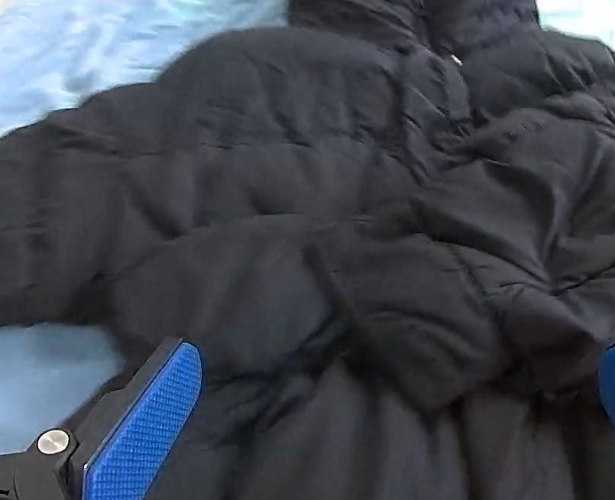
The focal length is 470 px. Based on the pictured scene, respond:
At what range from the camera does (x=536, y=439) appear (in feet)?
0.596

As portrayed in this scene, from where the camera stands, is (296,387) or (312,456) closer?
(312,456)

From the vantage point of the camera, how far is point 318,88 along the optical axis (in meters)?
0.364

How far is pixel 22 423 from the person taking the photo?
266 millimetres

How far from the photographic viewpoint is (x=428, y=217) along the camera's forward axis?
24.2 cm

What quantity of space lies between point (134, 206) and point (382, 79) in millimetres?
221

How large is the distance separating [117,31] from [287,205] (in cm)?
43.8

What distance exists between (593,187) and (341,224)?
14.7 cm

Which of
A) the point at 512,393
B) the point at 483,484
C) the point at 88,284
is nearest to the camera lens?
the point at 483,484

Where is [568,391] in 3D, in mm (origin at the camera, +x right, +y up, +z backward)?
(119, -70, -189)

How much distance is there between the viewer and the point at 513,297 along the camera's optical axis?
0.675 feet

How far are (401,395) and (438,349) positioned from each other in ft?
0.091

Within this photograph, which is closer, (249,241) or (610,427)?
(610,427)

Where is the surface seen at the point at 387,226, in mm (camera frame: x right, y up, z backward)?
(44, 13, -253)

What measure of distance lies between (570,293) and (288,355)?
0.144m

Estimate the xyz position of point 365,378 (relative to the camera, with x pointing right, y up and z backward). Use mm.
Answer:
(26, -61, -218)

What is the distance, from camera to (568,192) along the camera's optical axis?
231 mm

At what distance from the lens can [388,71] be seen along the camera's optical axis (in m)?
0.370

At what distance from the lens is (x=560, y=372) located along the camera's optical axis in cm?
18.8

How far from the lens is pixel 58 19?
62.3 centimetres

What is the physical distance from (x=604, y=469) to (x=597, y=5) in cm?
65.4

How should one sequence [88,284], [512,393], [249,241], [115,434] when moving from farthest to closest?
1. [88,284]
2. [249,241]
3. [512,393]
4. [115,434]

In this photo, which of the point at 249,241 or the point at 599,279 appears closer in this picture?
the point at 599,279
